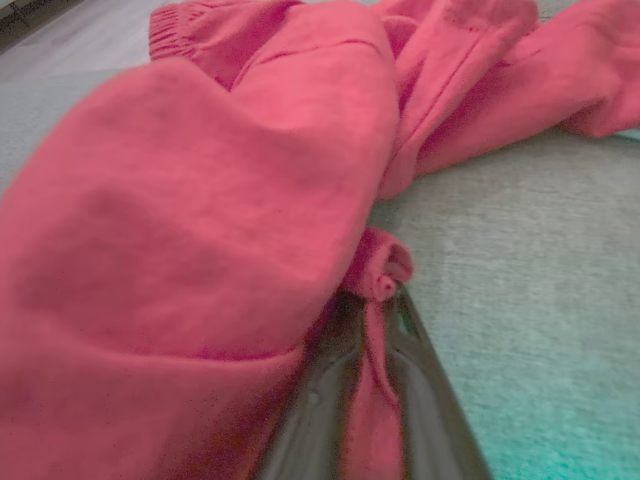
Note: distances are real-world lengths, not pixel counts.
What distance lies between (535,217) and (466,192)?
26mm

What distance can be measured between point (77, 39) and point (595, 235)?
2.070 m

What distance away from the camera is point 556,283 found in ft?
0.307

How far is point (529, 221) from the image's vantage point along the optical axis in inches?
4.32

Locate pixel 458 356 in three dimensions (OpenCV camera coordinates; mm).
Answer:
(37, 31, 88)

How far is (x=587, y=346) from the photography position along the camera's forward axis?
0.081 metres

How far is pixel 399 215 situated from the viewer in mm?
128

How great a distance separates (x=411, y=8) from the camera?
0.165 metres

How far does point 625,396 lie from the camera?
0.072 m

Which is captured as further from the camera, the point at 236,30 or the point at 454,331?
the point at 236,30

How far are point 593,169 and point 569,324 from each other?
0.225ft

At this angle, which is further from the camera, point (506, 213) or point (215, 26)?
point (215, 26)

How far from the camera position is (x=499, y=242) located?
0.107 metres

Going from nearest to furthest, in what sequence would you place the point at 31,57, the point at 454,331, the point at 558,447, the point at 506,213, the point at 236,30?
the point at 558,447, the point at 454,331, the point at 506,213, the point at 236,30, the point at 31,57

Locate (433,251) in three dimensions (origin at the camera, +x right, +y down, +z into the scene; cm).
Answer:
(3.7, 0.4, 11.2)

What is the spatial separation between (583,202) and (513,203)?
2.3 centimetres

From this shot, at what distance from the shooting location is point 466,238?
0.111 meters

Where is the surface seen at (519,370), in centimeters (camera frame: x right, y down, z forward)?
(5.1, 3.4, 8.2)

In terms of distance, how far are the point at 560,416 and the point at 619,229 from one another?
0.216ft

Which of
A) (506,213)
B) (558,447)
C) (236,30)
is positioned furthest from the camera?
(236,30)

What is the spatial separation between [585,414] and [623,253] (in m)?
0.053

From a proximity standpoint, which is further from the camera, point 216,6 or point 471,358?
point 216,6

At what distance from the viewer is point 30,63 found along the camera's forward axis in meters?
1.577
